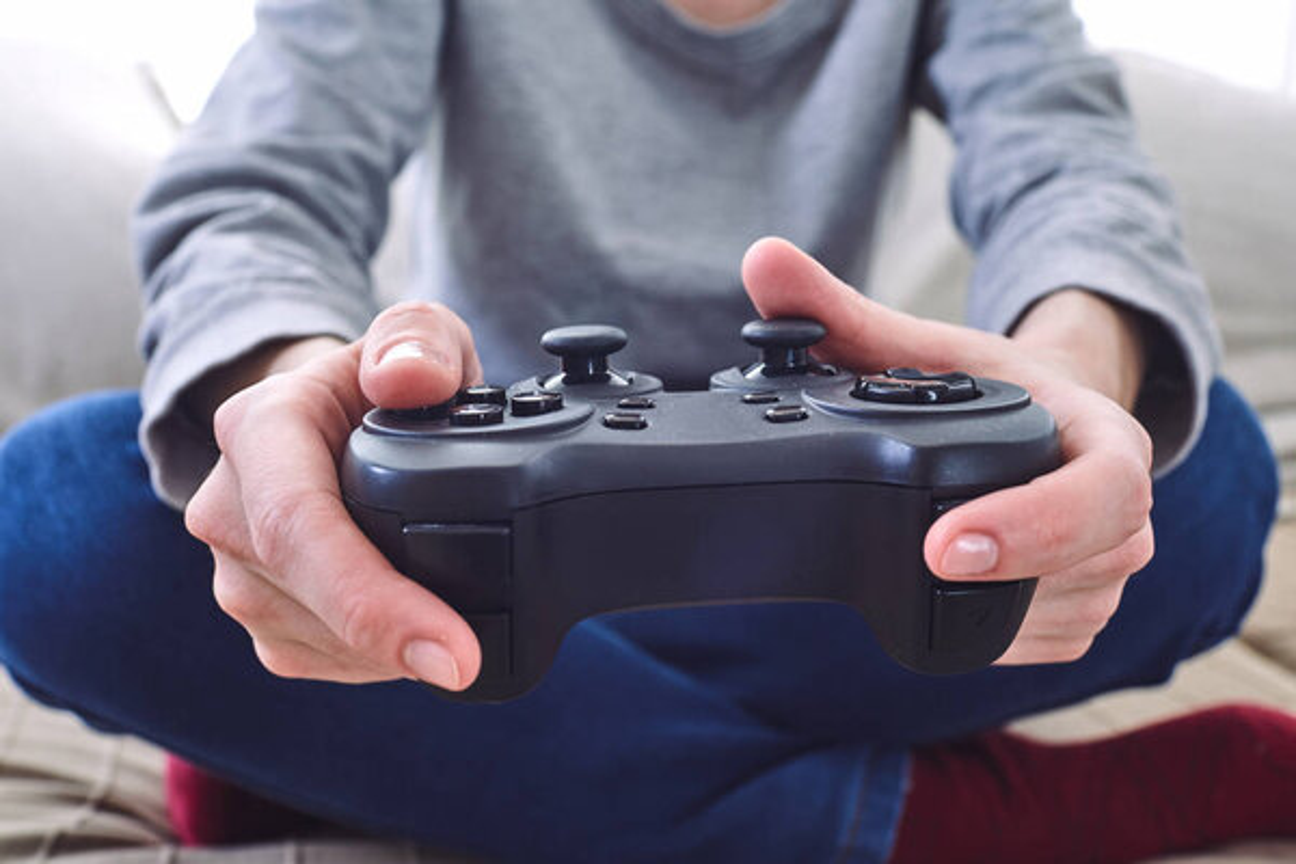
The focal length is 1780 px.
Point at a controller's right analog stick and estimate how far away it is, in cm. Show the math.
Position in the image: (785, 346)
Edges: (744, 340), (834, 370)
Span in pixels = √((834 − 744)² + (370 − 340)²) = 95 px
Physical span ≈ 2.3 cm
Depth = focal length × physical span / span in pixels = 1780 × 2.3 / 95 = 43.1 cm
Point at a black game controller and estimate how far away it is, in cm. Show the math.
Position in the image: (698, 495)
Edges: (348, 502), (1055, 463)
Span in pixels = √((1055 − 348)² + (502 − 463)²) = 708 px
Physical span ≈ 15.0 cm
Depth = focal length × physical span / span in pixels = 1780 × 15.0 / 708 = 37.7 cm
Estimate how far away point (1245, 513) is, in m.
0.584
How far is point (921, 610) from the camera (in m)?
0.376
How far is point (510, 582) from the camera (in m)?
0.363
